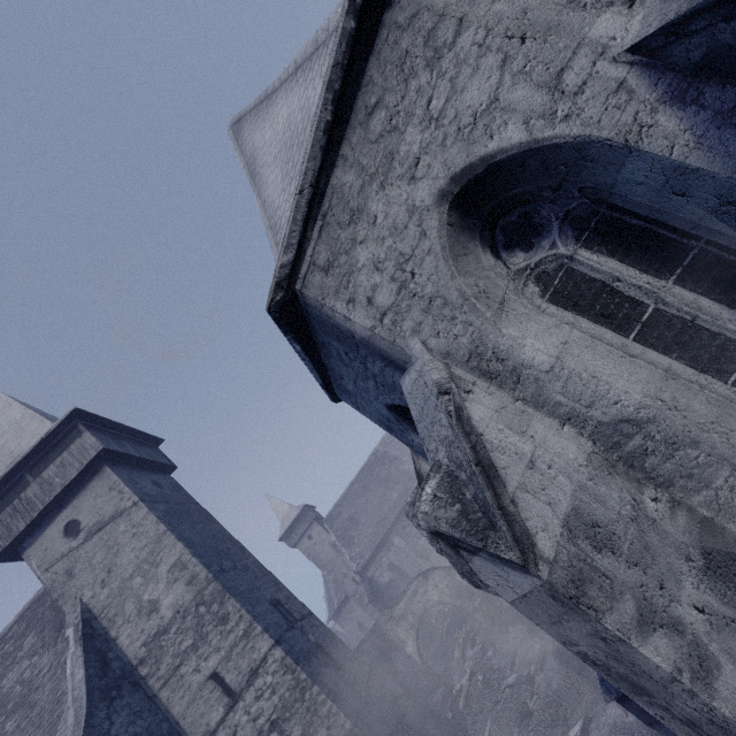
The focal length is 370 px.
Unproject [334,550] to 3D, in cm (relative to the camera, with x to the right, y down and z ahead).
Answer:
(-336, 1806, 3647)

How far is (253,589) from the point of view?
34.2 ft

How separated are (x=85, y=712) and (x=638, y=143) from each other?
11.9 meters

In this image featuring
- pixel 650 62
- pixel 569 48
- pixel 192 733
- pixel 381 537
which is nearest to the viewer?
pixel 650 62

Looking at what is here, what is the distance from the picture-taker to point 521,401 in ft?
9.28

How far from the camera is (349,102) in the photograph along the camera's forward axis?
116 inches

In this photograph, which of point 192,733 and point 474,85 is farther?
point 192,733

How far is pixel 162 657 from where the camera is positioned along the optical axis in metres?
8.90

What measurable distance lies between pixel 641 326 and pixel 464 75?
7.26 feet

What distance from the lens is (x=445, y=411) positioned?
2.71 m

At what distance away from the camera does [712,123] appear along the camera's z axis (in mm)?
2035

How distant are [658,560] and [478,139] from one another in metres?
2.95

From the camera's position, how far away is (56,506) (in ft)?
34.8

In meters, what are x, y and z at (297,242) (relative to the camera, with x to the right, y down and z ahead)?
(-0.65, -1.16, 3.39)

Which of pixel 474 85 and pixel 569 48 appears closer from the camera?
pixel 569 48

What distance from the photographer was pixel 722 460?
233cm

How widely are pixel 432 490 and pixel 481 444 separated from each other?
18.1 inches

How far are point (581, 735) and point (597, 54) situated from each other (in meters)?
11.8

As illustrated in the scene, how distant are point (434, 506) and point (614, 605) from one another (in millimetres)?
1065

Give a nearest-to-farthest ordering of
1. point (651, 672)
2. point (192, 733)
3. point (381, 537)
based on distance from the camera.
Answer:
point (651, 672) → point (192, 733) → point (381, 537)

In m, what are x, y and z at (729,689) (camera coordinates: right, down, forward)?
(1.79, 1.59, 1.82)

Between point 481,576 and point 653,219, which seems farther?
point 653,219

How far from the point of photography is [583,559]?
2137mm
